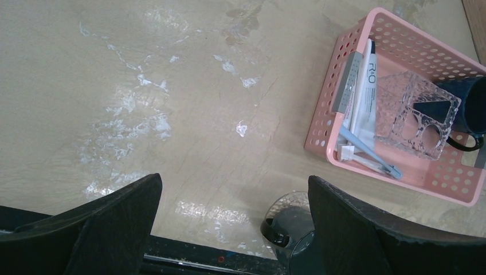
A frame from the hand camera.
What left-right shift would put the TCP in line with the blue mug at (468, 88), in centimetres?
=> Right: 33.5 cm.
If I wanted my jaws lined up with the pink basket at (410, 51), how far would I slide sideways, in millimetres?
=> Right: 260 mm.
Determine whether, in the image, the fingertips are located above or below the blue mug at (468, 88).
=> Below.
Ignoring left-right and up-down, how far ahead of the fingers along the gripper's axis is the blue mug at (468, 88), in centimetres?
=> 21.6 cm.
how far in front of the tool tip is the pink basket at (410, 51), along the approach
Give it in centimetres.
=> 27.1 cm.
